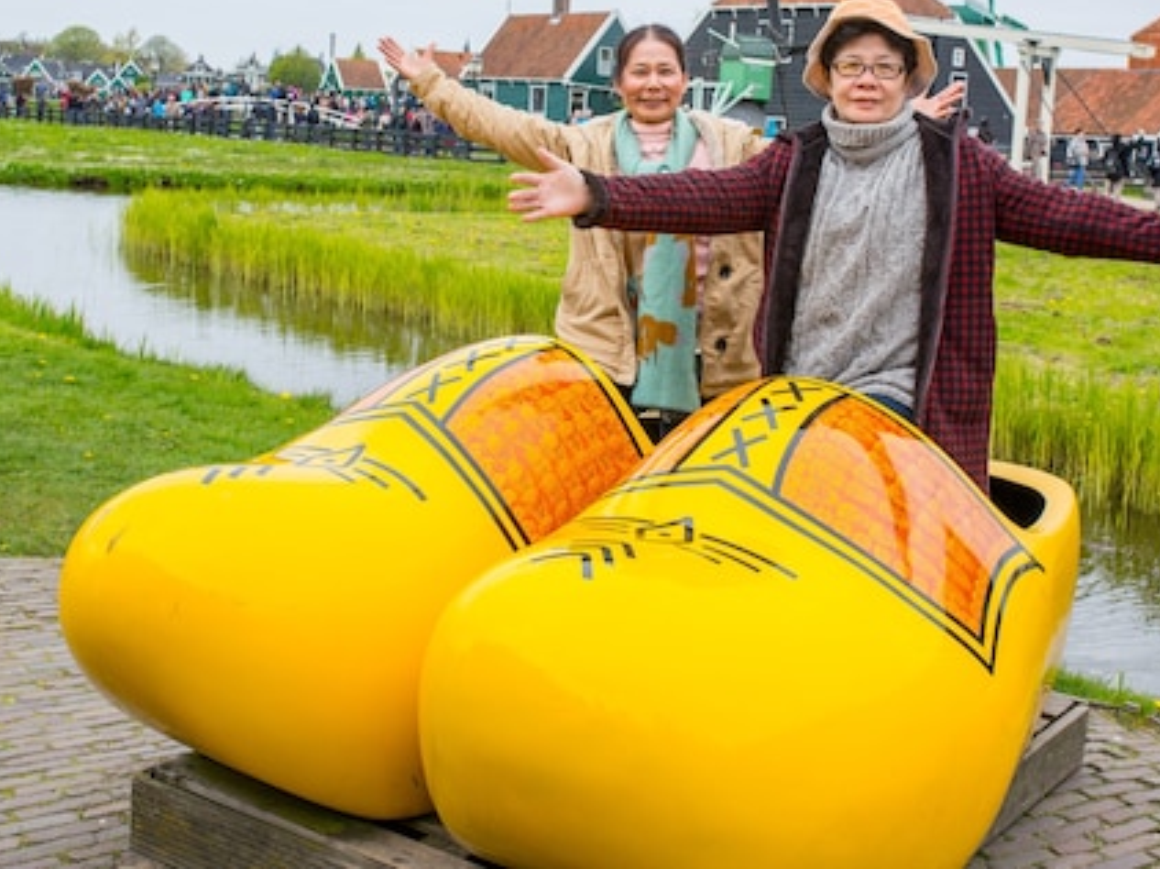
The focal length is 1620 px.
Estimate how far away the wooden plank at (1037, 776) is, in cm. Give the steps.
Edge pixels: (1056, 692), (993, 840)
Actual size ≈ 30.6 cm
Size in pixels = √((1056 - 993)² + (840 - 692)²) = 161 px
Depth = focal length × actual size / size in pixels = 1620 × 30.6 / 161 = 307.9 cm
